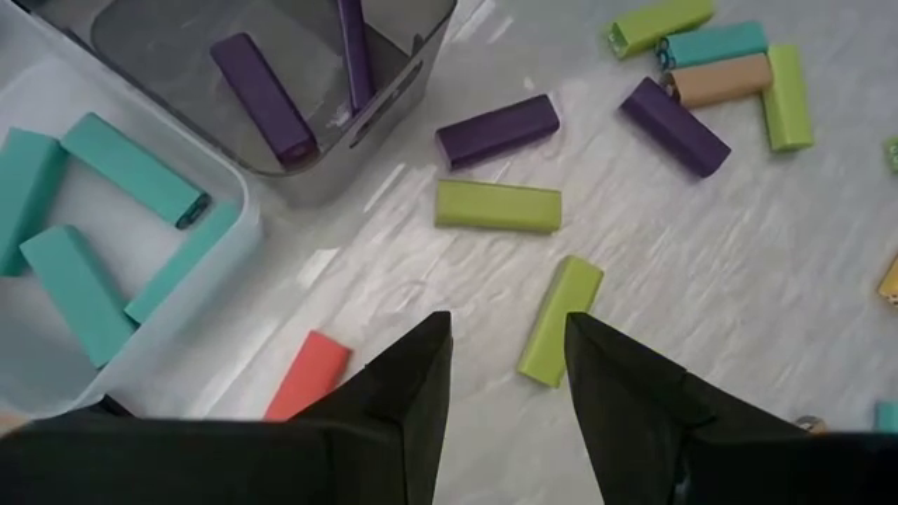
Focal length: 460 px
**Question:** Relative to the red block at (316, 371), which way is the purple block at (655, 112) in the photo: right or left?
**Answer:** right

**Question:** in the photo, does the green block at (571, 292) have to go down or up to get to the purple block at (655, 112)?
**Answer:** up

**Question:** Is the purple block at (655, 112) down or up from the red block at (316, 371), going by the image?
**Answer:** up

**Question:** Which way, left or right, should the green block at (571, 292) be dragged across the image to reach the red block at (316, 371)?
**Answer:** left

